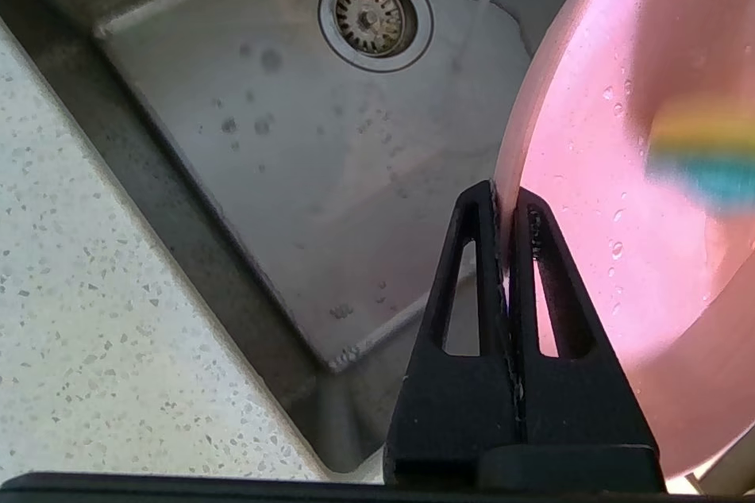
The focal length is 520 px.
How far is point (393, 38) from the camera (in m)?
0.55
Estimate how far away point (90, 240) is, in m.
0.25
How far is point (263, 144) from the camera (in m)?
0.50
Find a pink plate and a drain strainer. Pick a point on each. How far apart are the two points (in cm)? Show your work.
Pink plate: at (745, 16), depth ≈ 17.5 cm
Drain strainer: at (375, 13), depth ≈ 54.8 cm
Difference in the image plane ≈ 22.9 cm
Depth difference = 54.8 − 17.5 = 37.3 cm
Distance = √(difference in the image plane² + depth difference²) = √(22.9² + 37.3²) = 43.8 cm
